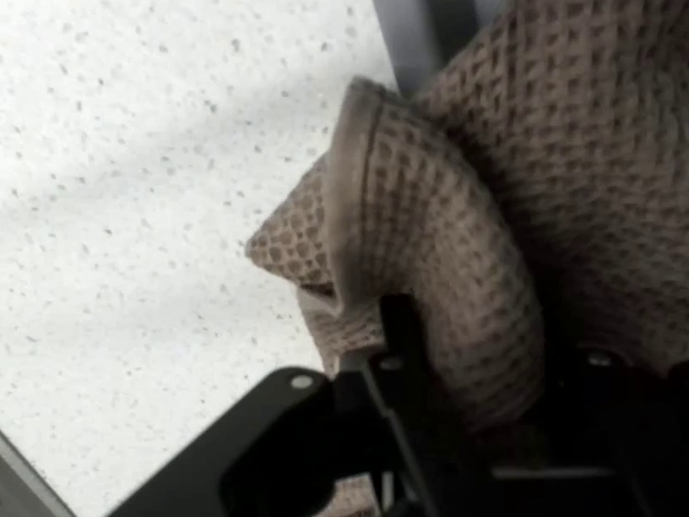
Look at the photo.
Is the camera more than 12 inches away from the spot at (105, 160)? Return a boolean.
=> False
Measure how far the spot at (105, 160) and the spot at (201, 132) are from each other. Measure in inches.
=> About 1.5 inches apart.
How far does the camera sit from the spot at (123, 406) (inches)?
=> It's roughly 10.6 inches from the lens.
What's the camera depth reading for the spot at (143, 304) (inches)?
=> About 9.2 inches from the camera.
